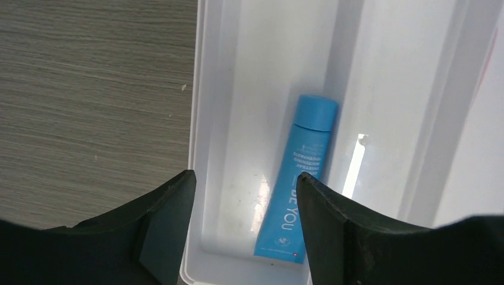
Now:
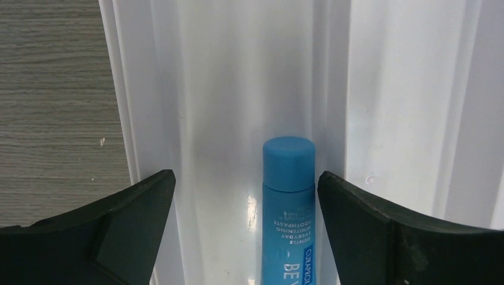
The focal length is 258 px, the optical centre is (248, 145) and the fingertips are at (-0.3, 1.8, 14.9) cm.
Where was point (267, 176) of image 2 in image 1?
[297, 115]
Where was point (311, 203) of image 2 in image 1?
[324, 144]
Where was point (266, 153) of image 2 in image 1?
[301, 99]
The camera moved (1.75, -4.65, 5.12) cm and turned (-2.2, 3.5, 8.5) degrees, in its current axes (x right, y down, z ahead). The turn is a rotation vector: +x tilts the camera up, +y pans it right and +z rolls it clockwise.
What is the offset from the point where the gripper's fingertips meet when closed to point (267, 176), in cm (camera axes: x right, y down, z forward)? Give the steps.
Match in image 1: (297, 115)
Lens distortion: small
Without the rotation = (297, 115) rotated by (2.2, -3.5, -8.5) degrees = (275, 100)
Parallax in y = 100 − 176 = -76 px
Pixels from centre = 100 − 145 = -45 px
Depth = (focal length × move down − pixels from centre × move ahead) ÷ parallax = (258 × (-4.65) − (-45) × 5.12) ÷ (-76) = (-1199.7 − (-230.4)) ÷ (-76) = -969.3 ÷ (-76) = 12.8 cm
Right of the camera = (x − centre x) × depth ÷ focal length = (267 − 248) × 12.8 ÷ 258 = 0.9 cm
Down from the camera = (y − centre y) × depth ÷ focal length = (176 − 145) × 12.8 ÷ 258 = 1.5 cm
Offset = (right, down, depth) − fingertips = (0.9, 1.5, 12.8) − (-0.3, 1.8, 14.9) = (1.2, -0.3, -2.1) cm
Between the fingers? no
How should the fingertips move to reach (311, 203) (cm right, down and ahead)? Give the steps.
Match in image 1: (324, 144)
Lens distortion: small
Without the rotation = (324, 144) rotated by (2.2, -3.5, -8.5) degrees = (306, 124)
Parallax in y = 124 − 203 = -79 px
Pixels from centre = 124 − 145 = -21 px
Depth = (focal length × move down − pixels from centre × move ahead) ÷ parallax = (258 × (-4.65) − (-21) × 5.12) ÷ (-79) = (-1199.7 − (-107.52)) ÷ (-79) = -1092.18 ÷ (-79) = 13.8 cm
Right of the camera = (x − centre x) × depth ÷ focal length = (311 − 248) × 13.8 ÷ 258 = 3.4 cm
Down from the camera = (y − centre y) × depth ÷ focal length = (203 − 145) × 13.8 ÷ 258 = 3.1 cm
Offset = (right, down, depth) − fingertips = (3.4, 3.1, 13.8) − (-0.3, 1.8, 14.9) = (3.7, 1.3, -1.1) cm
Between the fingers? maybe
